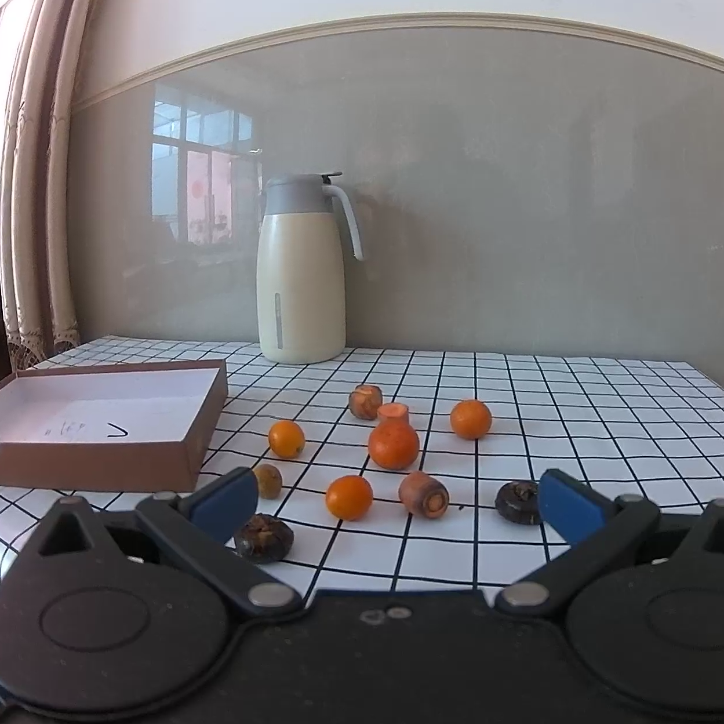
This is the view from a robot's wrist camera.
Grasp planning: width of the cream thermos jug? approximately 0.129 metres
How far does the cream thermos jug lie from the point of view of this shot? approximately 0.575 metres
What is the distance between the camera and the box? approximately 0.361 metres
